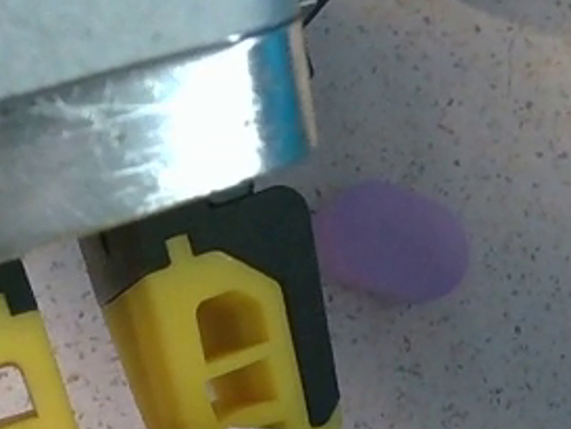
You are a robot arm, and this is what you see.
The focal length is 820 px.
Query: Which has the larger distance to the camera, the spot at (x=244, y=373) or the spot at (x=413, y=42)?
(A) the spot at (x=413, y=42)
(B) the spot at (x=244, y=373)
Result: (A) the spot at (x=413, y=42)
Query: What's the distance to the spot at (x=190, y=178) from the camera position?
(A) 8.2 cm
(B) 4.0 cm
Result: (A) 8.2 cm
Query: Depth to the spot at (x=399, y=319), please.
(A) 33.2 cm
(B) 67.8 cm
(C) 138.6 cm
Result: (A) 33.2 cm
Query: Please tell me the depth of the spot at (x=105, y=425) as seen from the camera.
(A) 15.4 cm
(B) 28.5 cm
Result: (B) 28.5 cm
